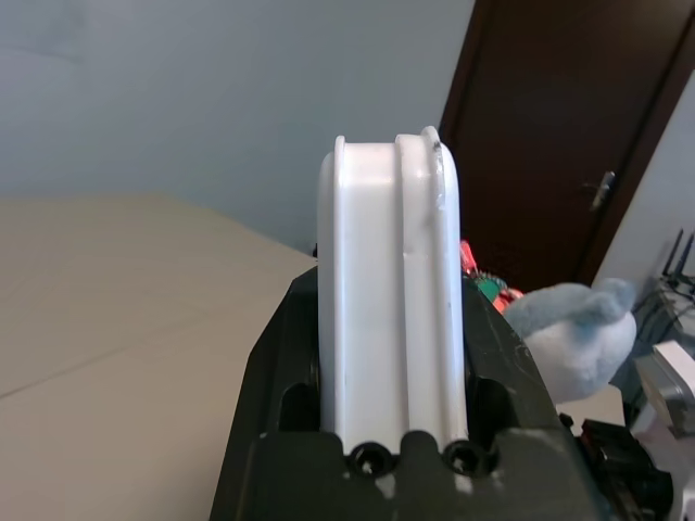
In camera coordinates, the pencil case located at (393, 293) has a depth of 8 cm.
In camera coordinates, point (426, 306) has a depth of 8 cm.
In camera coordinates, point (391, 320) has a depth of 8 cm.
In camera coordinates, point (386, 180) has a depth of 9 cm.
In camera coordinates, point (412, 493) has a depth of 6 cm.
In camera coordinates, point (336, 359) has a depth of 8 cm.
